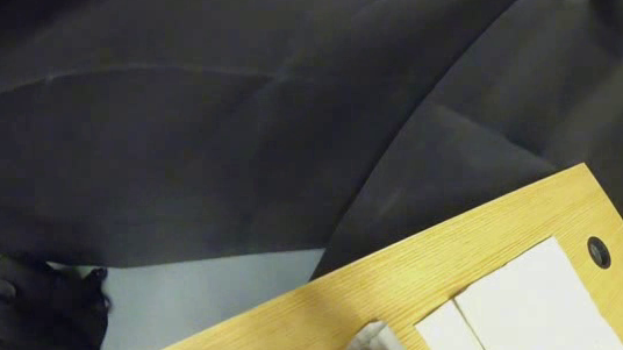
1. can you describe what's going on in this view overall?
it's a tilted view of the corner of a light wooden table with some flat white pieces lying on it. dark, creased fabric fills most of the background, with a patch of pale grey floor below it. there's also a dark object in the bottom left corner that's hard to make out.
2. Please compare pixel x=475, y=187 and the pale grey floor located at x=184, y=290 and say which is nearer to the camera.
Pixel x=475, y=187.
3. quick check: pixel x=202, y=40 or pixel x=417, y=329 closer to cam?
Pixel x=417, y=329.
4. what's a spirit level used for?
it's used to check whether a surface is perfectly horizontal or vertical.
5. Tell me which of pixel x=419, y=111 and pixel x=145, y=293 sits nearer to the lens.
Pixel x=419, y=111.
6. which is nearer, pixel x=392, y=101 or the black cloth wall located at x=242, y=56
The black cloth wall located at x=242, y=56.
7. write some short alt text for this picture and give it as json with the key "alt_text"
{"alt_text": "a tilted view of a light wooden table corner with flat white pieces on it, in front of dark fabric"}
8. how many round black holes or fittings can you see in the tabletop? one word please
one
